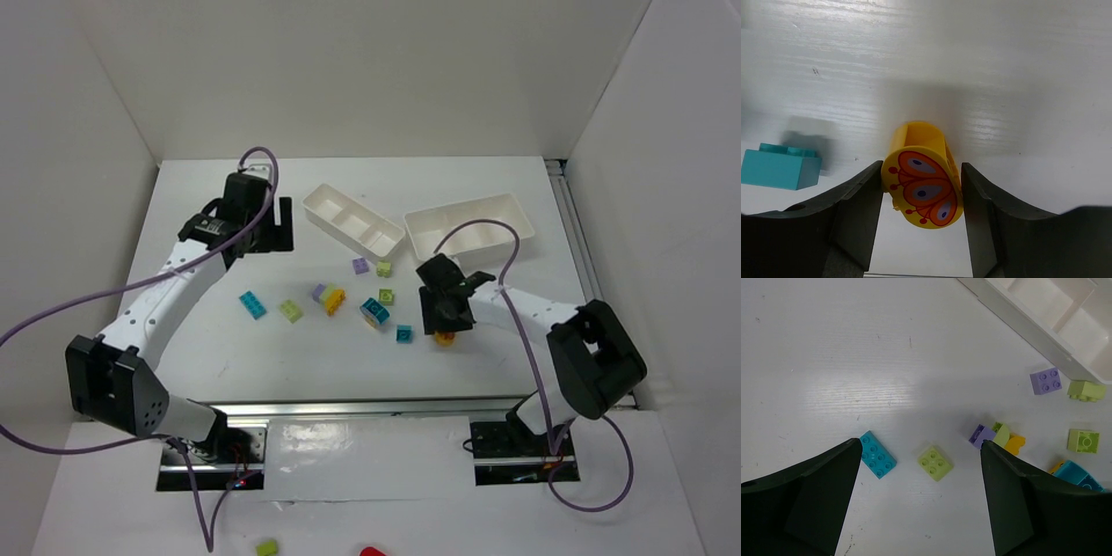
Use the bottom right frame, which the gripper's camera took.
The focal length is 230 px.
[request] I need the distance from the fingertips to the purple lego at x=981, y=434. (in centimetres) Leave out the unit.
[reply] 17.9
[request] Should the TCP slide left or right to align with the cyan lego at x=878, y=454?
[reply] left
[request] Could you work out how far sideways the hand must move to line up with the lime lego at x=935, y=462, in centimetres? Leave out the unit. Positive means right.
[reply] 1.8
